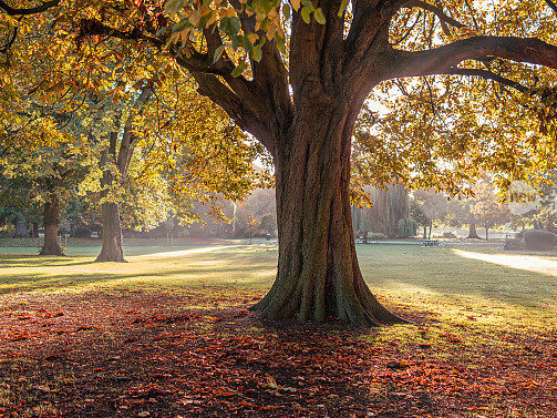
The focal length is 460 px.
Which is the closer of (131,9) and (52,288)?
(131,9)

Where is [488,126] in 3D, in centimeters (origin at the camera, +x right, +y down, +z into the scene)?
(515, -200, 1092)

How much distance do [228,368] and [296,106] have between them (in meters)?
4.26

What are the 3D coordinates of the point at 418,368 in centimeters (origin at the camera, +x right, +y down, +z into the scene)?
(164, 186, 534)

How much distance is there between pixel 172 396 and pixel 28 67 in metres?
7.74

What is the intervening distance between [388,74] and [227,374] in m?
5.43

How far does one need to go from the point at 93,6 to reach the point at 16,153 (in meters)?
20.7

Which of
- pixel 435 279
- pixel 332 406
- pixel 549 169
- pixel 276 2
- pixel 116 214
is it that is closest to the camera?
pixel 276 2

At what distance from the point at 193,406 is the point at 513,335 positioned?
5758 mm

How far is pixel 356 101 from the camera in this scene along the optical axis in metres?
7.75

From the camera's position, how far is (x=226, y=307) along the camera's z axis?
946cm

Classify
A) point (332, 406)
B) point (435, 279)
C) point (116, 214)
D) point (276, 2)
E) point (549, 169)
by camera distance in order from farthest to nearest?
point (116, 214), point (435, 279), point (549, 169), point (332, 406), point (276, 2)

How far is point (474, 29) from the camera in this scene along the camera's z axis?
10.6m

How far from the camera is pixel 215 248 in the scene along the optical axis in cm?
4447

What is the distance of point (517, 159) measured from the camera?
1094 cm

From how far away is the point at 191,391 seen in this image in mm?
4462

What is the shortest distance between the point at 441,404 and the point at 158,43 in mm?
6022

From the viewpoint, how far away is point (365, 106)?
12.8 meters

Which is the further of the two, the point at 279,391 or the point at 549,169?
the point at 549,169

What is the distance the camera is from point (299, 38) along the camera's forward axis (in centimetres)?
736

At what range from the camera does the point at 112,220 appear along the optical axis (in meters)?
25.0

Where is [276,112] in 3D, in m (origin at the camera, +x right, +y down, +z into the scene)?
(-0.03, -1.66, 7.95)
